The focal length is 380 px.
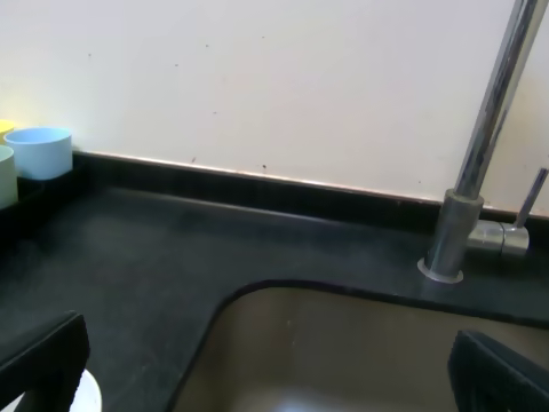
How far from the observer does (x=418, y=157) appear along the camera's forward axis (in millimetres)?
485

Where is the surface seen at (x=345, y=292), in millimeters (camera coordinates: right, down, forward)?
(73, 89, 386)

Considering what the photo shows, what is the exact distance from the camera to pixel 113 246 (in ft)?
1.386

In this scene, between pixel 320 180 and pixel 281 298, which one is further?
pixel 320 180

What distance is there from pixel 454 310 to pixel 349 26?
33.2cm

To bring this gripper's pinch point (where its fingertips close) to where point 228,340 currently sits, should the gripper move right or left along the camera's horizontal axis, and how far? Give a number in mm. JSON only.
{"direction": "left", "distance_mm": 41}

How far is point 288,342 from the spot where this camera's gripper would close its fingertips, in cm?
28.5

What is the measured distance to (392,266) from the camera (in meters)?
0.430

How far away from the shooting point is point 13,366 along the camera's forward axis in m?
0.070

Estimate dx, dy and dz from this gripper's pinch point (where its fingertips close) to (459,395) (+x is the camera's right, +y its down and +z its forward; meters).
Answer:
(0.048, 0.012, -0.003)

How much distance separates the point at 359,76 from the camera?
1.496 feet

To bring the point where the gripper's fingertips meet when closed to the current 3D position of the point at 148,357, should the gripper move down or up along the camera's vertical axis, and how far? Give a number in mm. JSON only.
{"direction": "down", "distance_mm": 82}

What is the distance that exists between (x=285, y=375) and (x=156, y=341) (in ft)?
0.447

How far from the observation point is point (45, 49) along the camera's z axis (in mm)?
497

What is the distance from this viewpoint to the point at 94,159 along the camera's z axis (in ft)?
1.756

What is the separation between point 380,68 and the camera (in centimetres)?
44.9

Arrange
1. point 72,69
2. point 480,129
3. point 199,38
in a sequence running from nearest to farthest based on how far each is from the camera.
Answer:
point 480,129 → point 199,38 → point 72,69

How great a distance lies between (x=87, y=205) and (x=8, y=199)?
9.7 centimetres

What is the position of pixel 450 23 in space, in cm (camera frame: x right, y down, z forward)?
(19.6, -20.4, 42.2)

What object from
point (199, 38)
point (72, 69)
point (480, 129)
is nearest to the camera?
point (480, 129)

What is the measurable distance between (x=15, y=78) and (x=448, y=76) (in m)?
0.576

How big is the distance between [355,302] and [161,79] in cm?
36.7

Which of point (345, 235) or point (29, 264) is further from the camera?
point (345, 235)

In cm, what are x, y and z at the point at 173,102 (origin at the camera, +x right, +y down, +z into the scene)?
(-13.5, -13.8, 50.0)

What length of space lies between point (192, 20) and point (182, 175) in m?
0.199

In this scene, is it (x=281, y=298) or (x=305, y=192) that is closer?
(x=281, y=298)

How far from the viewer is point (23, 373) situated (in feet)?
0.233
